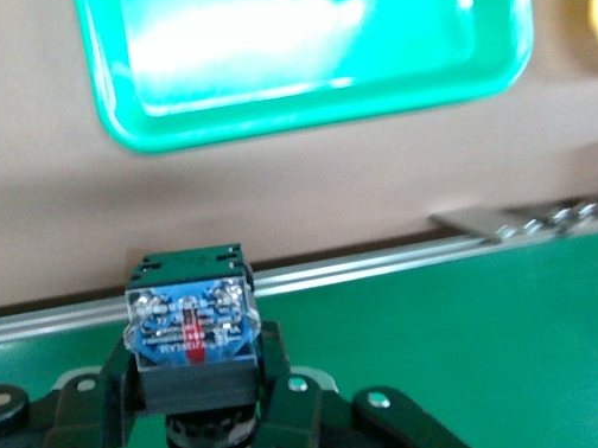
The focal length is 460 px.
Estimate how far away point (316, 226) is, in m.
0.297
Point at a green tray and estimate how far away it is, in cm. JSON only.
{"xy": [223, 33], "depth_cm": 27.2}
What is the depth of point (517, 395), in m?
0.249
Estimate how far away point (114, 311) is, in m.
0.233
